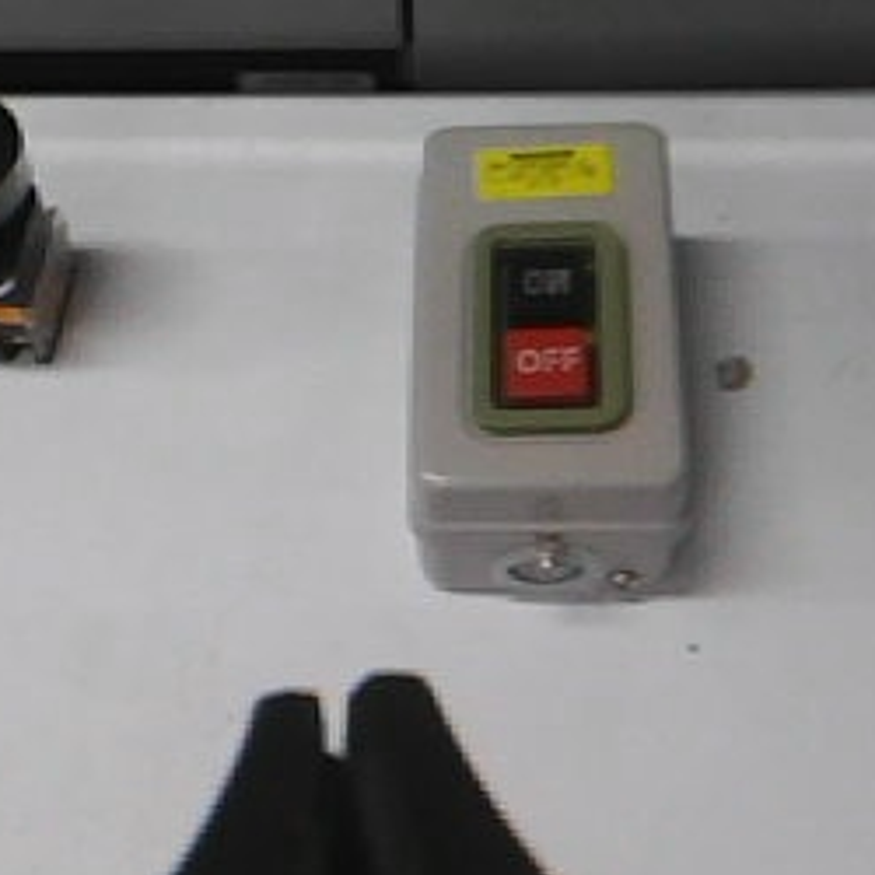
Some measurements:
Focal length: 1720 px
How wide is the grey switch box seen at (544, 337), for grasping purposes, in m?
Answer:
Approximately 0.056 m
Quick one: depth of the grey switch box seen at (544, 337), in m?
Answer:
Approximately 0.364 m
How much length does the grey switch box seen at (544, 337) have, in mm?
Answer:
Approximately 107 mm
